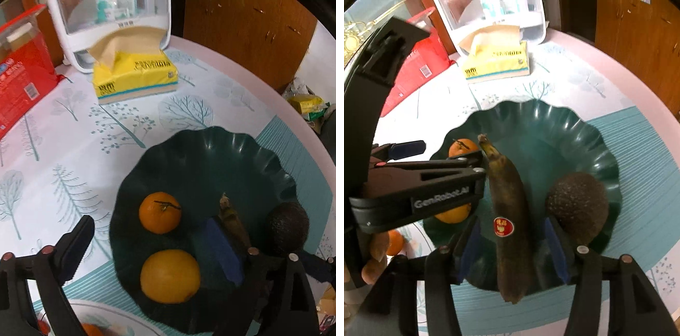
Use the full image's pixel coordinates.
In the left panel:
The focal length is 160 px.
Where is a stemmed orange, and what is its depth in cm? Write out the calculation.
Pixel: (160, 212)
Opposite edges: (139, 219), (179, 206)
Apparent size = sqrt((179 - 139)^2 + (219 - 206)^2) = 42 px
Actual size ≈ 3.8 cm
Distance = focal length * actual size / apparent size = 160 * 3.8 / 42 = 14.5 cm
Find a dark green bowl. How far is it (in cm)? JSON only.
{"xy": [214, 155], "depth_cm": 18.2}
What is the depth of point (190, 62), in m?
0.295
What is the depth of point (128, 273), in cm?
12.6
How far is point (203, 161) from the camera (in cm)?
18.2
